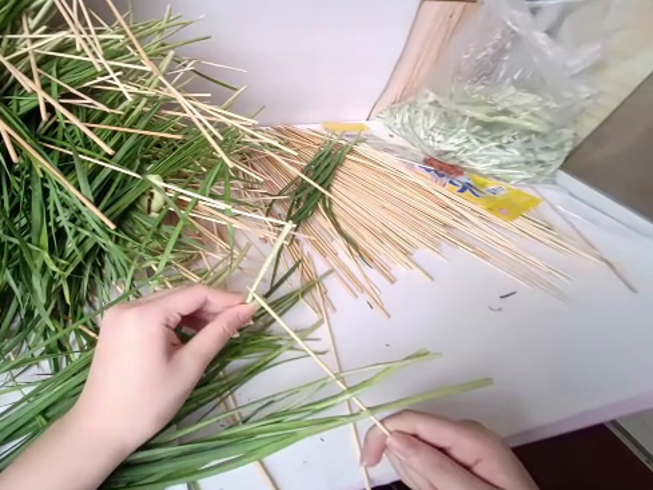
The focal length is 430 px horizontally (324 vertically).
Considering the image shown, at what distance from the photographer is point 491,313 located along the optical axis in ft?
1.482

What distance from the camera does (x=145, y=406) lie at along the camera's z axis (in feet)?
0.704

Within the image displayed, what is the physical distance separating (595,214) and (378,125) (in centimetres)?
34.1

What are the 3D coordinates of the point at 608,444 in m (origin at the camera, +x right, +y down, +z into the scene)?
(0.922, 0.885, 1.848)

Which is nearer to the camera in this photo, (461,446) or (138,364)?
(138,364)

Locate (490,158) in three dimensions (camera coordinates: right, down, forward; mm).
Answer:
(215, -161, 627)

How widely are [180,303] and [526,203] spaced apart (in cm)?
51.0

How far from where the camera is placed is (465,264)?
1.615 ft

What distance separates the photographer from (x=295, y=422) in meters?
0.274

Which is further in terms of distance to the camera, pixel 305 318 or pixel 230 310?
pixel 305 318

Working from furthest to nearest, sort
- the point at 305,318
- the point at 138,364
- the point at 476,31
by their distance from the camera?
the point at 476,31
the point at 305,318
the point at 138,364

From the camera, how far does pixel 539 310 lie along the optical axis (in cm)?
47.1

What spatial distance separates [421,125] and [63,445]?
2.082 ft

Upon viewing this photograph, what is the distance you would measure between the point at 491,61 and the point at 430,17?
0.518 ft

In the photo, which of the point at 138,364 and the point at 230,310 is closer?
the point at 138,364

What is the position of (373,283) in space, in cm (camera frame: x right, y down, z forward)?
(4.1, 4.7, 44.3)

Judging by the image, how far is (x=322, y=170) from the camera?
0.566 meters

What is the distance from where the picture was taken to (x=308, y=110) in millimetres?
734

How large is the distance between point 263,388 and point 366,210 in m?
0.288

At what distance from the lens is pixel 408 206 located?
1.777 ft

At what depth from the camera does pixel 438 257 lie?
49.0 centimetres

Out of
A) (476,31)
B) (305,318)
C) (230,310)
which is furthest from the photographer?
(476,31)

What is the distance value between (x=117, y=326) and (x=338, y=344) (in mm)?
204
